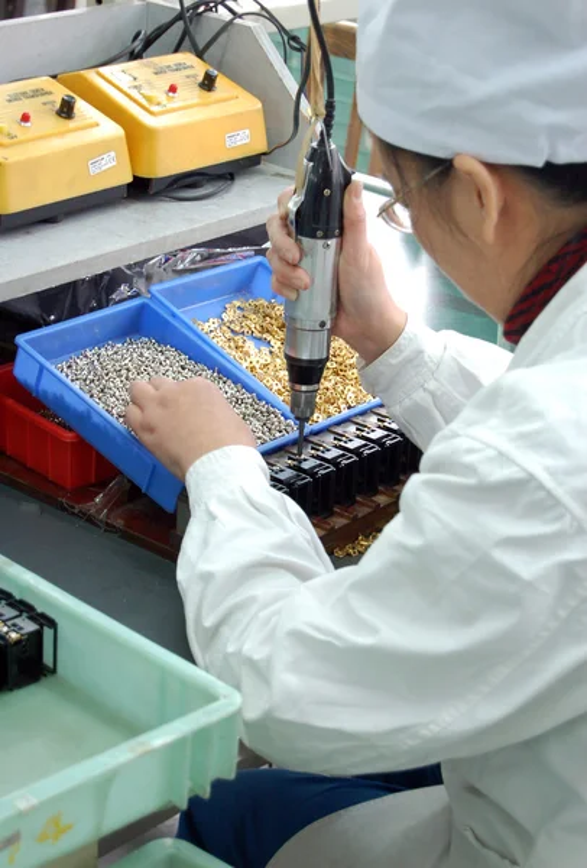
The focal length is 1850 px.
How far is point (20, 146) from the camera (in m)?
1.57
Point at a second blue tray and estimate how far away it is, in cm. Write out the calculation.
Location: (93, 415)
Endpoints: (18, 343), (286, 444)
Size in pixels = √((286 - 18)² + (444 - 343)²) = 286 px
True size ≈ 23.7 cm
Depth = focal length × true size / size in pixels = 1850 × 23.7 / 286 = 153.3 cm
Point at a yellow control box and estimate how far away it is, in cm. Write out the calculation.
Location: (175, 116)
Endpoints: (61, 75), (266, 146)
Size in pixels = √((266 - 61)² + (146 - 75)²) = 217 px
True size ≈ 20.0 cm
Depth = focal length × true size / size in pixels = 1850 × 20.0 / 217 = 170.5 cm
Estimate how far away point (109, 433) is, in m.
1.47
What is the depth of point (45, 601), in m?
1.16
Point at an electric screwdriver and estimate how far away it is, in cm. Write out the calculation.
Location: (323, 272)
Endpoints: (300, 454), (326, 128)
Size in pixels = √((326 - 300)² + (454 - 128)²) = 327 px
True size ≈ 25.2 cm
Depth = focal length × true size / size in pixels = 1850 × 25.2 / 327 = 142.6 cm
